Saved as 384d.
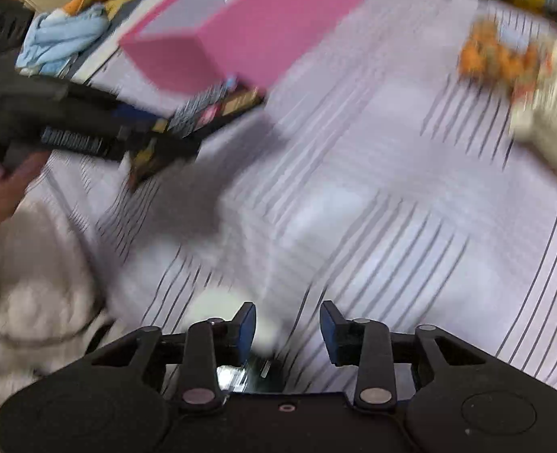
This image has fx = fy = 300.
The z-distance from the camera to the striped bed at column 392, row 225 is 20.0 centimetres.
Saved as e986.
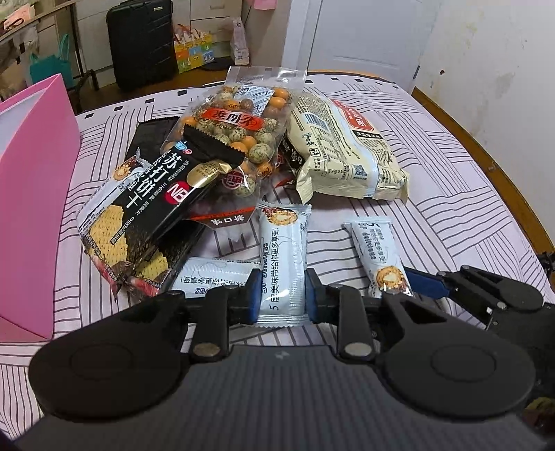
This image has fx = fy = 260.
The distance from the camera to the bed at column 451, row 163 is 33.0 centimetres.
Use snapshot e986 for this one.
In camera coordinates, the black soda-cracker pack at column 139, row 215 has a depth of 15.4 centimetres.
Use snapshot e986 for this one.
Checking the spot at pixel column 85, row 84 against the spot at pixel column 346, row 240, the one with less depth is the spot at pixel column 346, row 240.
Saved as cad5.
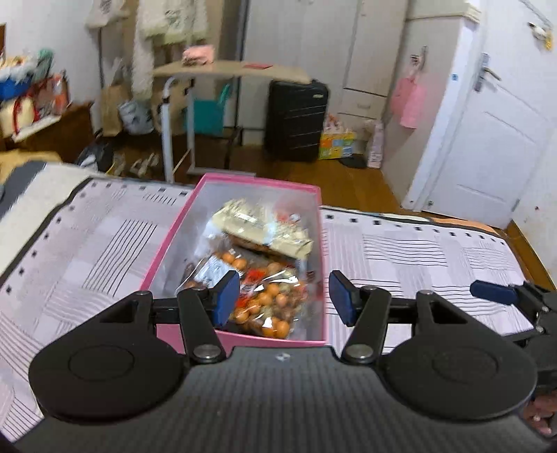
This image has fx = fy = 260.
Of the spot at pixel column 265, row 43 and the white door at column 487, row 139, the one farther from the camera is the spot at pixel column 265, row 43.
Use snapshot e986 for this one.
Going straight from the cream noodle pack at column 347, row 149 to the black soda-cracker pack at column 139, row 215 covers 19.0 centimetres.
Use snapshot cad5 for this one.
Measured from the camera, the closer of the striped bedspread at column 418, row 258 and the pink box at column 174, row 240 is the pink box.
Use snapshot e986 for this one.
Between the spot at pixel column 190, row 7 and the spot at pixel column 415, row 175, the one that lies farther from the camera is the spot at pixel column 190, row 7.
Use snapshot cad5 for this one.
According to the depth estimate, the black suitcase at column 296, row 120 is 149.7 centimetres from the camera.
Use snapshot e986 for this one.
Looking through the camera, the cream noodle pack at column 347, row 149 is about 23.9 centimetres away.
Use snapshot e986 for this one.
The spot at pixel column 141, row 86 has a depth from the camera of 119.9 centimetres.
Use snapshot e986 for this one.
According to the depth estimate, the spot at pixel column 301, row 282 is 14.2 centimetres from the camera.
